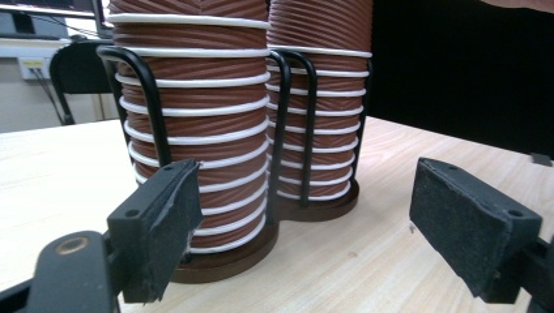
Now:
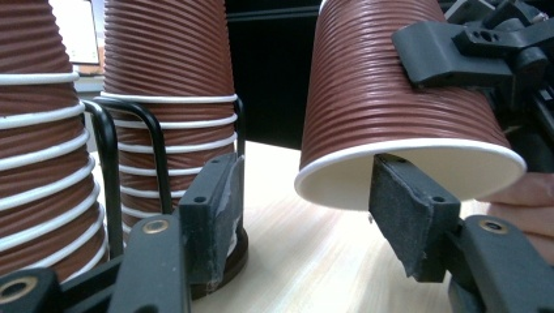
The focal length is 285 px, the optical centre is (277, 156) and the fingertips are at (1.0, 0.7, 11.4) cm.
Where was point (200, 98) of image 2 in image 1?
[346, 51]
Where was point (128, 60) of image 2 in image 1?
[292, 16]
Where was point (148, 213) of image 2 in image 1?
[291, 144]
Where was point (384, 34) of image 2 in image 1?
out of view
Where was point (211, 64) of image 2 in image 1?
[357, 20]
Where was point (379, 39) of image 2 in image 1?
out of view
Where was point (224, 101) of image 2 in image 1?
[363, 55]
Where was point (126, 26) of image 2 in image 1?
out of view
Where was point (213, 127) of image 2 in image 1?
[352, 77]
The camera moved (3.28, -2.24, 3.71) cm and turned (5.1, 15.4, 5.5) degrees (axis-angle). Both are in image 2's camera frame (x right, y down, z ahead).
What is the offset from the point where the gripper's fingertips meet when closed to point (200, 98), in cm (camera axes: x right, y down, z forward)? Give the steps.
In image 1: (346, 51)
Lens distortion: small
With the camera's turn undone = (346, 51) rotated by (-5.1, -15.4, -5.5) degrees = (259, 79)
Shift in x = 259 − 200 = 59 px
Pixels from centre = 259 − 277 = -18 px
Depth = (focal length × move right − pixels from centre × move ahead) ÷ shift = (285 × 3.28 − (-18) × 3.71) ÷ 59 = (934.8 − (-66.78)) ÷ 59 = 1001.58 ÷ 59 = 17.0 cm
Right of the camera = (x − centre x) × depth ÷ focal length = (200 − 277) × 17.0 ÷ 285 = -4.6 cm
Down from the camera = (y − centre y) × depth ÷ focal length = (98 − 156) × 17.0 ÷ 285 = -3.5 cm
Offset = (right, down, depth) − fingertips = (-4.6, -3.5, 17.0) − (1.0, 0.7, 11.4) = (-5.6, -4.2, 5.6) cm
If I closed now, would that point be between the fingertips? no
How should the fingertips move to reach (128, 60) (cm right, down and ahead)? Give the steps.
In image 1: (292, 16)
Lens distortion: small
With the camera's turn undone = (292, 16) rotated by (-5.1, -15.4, -5.5) degrees = (203, 46)
Shift in x = 203 − 128 = 75 px
Pixels from centre = 203 − 277 = -74 px
Depth = (focal length × move right − pixels from centre × move ahead) ÷ shift = (285 × 3.28 − (-74) × 3.71) ÷ 75 = (934.8 − (-274.54)) ÷ 75 = 1209.34 ÷ 75 = 16.1 cm
Right of the camera = (x − centre x) × depth ÷ focal length = (128 − 277) × 16.1 ÷ 285 = -8.4 cm
Down from the camera = (y − centre y) × depth ÷ focal length = (60 − 156) × 16.1 ÷ 285 = -5.4 cm
Offset = (right, down, depth) − fingertips = (-8.4, -5.4, 16.1) − (1.0, 0.7, 11.4) = (-9.4, -6.1, 4.7) cm
If I closed now, would that point be between the fingertips? no
